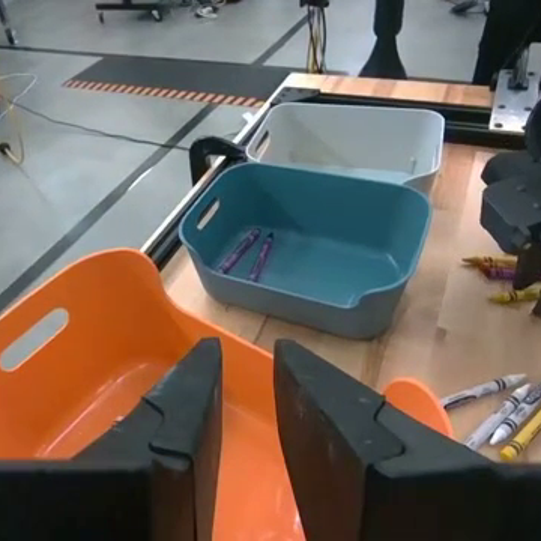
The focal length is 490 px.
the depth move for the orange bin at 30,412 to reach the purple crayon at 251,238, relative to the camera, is farther
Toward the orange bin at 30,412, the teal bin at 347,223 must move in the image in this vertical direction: down.
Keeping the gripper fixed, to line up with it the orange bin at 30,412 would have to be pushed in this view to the right.
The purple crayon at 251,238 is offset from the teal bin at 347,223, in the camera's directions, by 9.3 cm to the left, 1.2 cm down and 4.0 cm forward.
